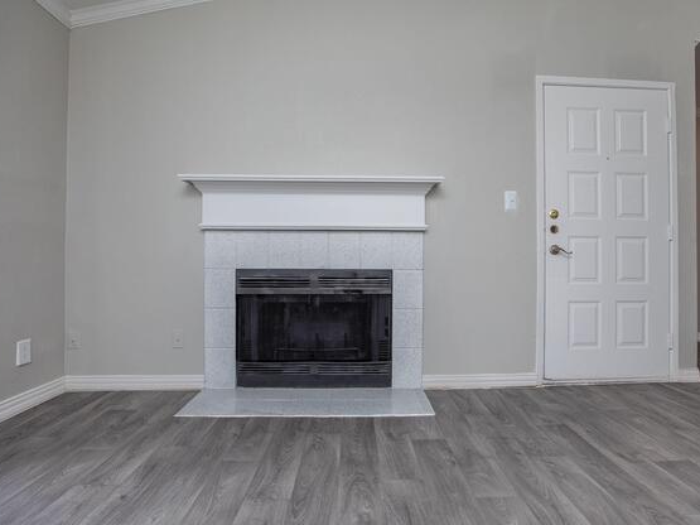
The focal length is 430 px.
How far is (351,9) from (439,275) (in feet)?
6.10

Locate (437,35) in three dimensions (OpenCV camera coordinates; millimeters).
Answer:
(583, -1511, 2876)

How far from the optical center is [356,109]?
113 inches

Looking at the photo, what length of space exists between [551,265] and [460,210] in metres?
0.73

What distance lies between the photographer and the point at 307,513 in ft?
4.86

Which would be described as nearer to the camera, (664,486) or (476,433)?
(664,486)

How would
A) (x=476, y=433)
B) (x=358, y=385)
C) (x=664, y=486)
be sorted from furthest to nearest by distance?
(x=358, y=385) > (x=476, y=433) > (x=664, y=486)

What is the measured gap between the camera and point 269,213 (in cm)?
284

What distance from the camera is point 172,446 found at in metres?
2.02

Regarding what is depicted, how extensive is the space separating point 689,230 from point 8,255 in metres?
4.25

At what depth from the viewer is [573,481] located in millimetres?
1632

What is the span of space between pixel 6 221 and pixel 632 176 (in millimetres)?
3829

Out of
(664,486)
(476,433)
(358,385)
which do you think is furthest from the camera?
(358,385)

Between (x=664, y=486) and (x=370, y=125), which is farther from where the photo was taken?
(x=370, y=125)

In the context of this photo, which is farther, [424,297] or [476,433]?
[424,297]

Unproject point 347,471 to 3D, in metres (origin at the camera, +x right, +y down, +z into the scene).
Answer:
(-0.01, 0.84, 1.75)

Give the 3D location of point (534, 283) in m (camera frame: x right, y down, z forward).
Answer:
(1.25, 0.14, 2.88)

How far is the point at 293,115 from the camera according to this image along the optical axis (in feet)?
9.46

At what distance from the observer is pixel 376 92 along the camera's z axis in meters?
2.88

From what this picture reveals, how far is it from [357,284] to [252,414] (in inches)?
38.9

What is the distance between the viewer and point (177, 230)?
2.88 metres

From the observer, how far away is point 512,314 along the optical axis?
287 cm

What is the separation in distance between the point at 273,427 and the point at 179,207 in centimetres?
153
